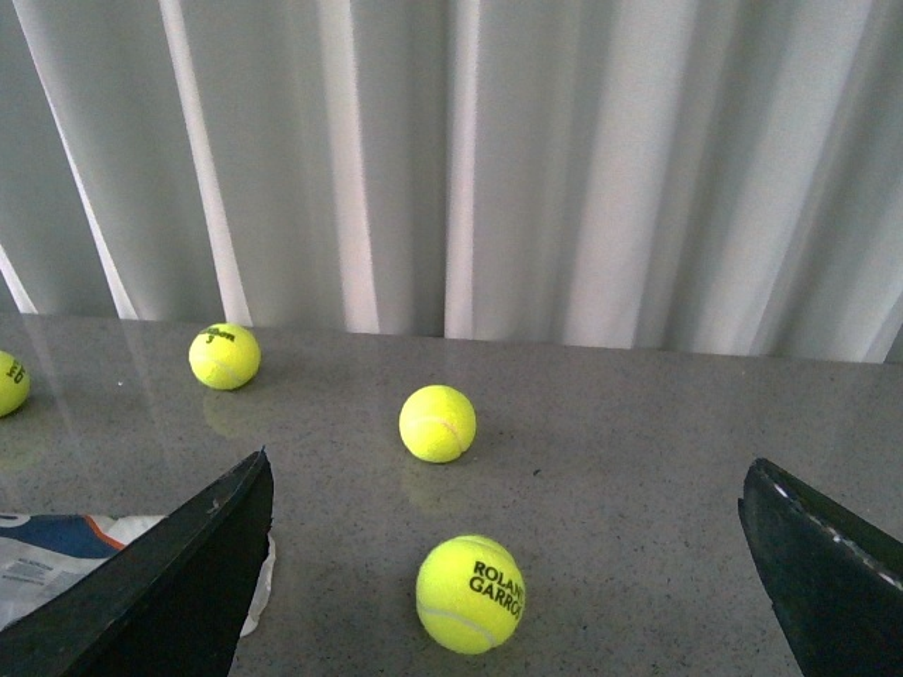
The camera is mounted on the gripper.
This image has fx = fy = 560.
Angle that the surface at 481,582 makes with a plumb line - 59 deg
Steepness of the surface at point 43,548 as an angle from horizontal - 22 deg
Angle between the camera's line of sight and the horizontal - 29 deg
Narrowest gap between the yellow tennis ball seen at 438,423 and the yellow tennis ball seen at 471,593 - 12.6 cm
